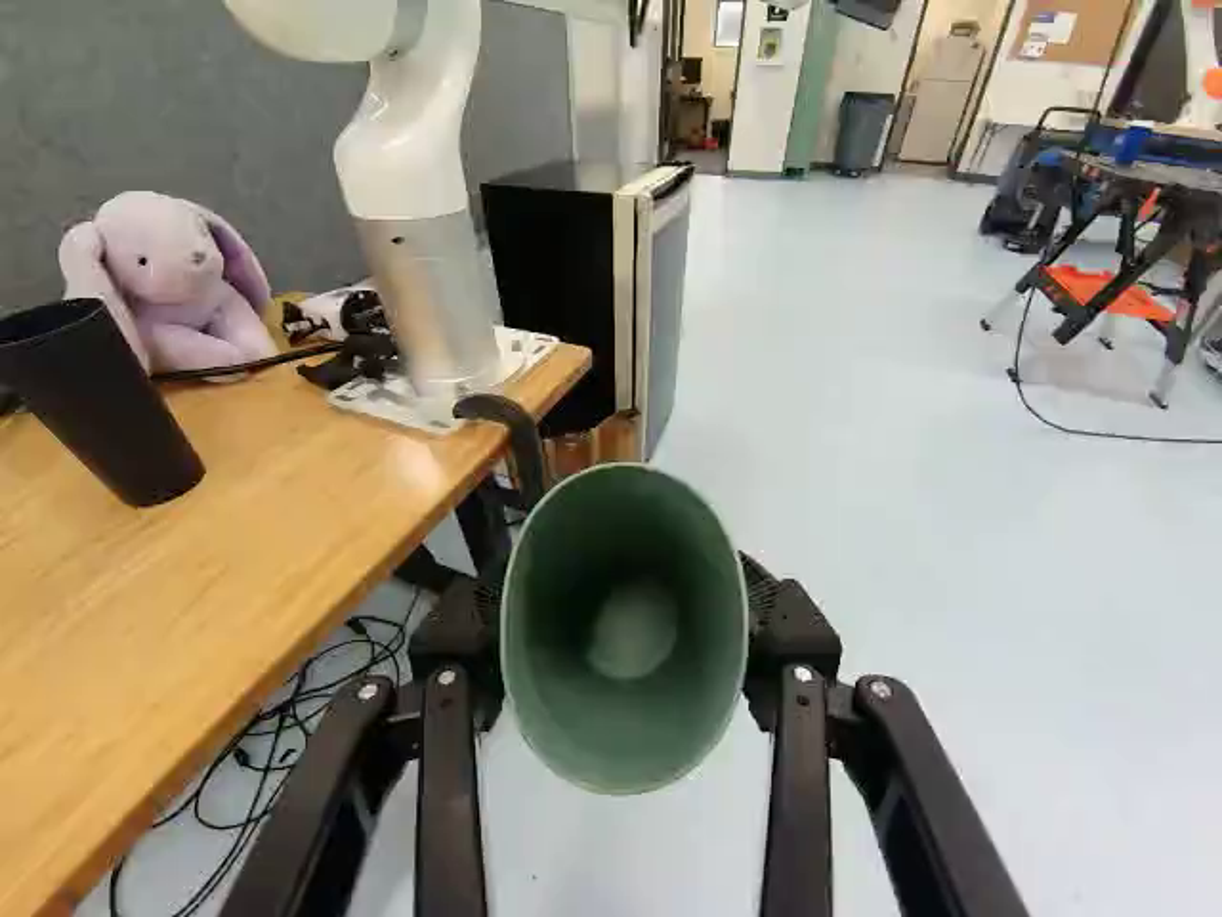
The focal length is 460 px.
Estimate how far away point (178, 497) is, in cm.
42.9
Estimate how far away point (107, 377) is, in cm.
35.5
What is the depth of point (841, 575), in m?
1.23
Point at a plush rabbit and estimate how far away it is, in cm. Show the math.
Pixel: (180, 281)
Edges: (155, 194), (175, 369)
Size in the image = √((175 - 155)² + (369 - 194)²) = 176 px
Real size ≈ 19.4 cm
Depth = focal length × real size / size in the image = 460 × 19.4 / 176 = 50.7 cm
